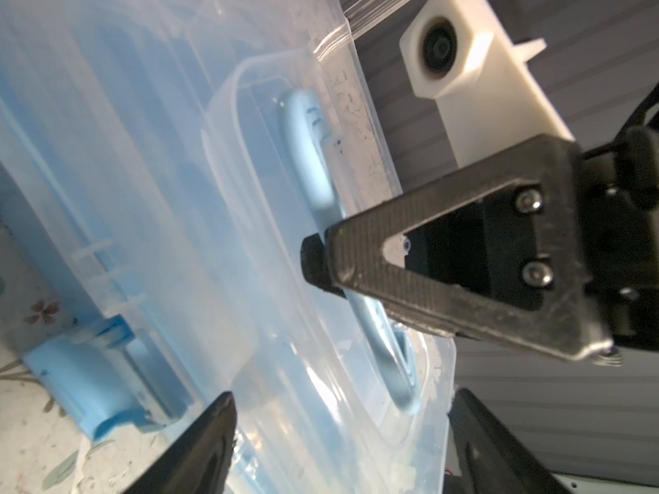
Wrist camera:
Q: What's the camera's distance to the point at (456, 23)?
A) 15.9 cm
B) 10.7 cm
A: B
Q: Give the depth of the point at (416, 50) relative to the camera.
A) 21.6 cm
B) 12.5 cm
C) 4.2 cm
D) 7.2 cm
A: B
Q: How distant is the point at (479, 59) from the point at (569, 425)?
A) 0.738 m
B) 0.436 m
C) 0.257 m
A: A
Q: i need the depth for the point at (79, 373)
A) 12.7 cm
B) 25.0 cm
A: A
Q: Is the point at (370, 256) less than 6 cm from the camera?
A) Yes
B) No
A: B
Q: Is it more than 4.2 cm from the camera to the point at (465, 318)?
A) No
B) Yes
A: B
